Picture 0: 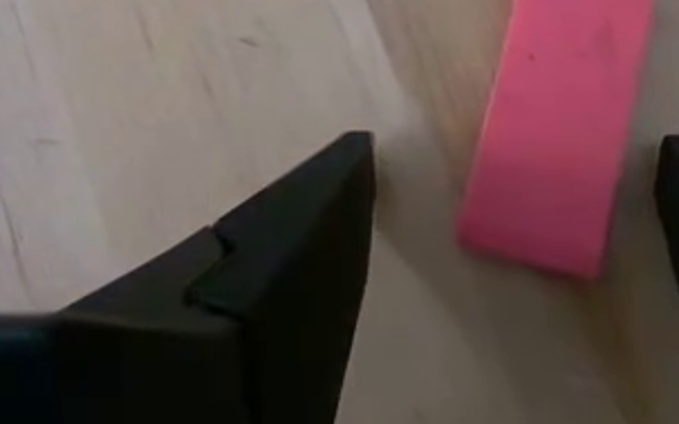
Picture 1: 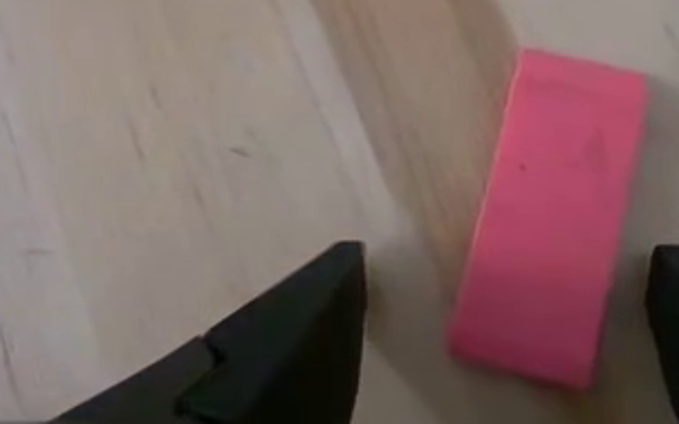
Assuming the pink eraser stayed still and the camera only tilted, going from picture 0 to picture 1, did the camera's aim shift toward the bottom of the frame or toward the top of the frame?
toward the top of the frame

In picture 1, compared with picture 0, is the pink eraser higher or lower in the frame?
lower

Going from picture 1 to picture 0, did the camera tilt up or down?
down

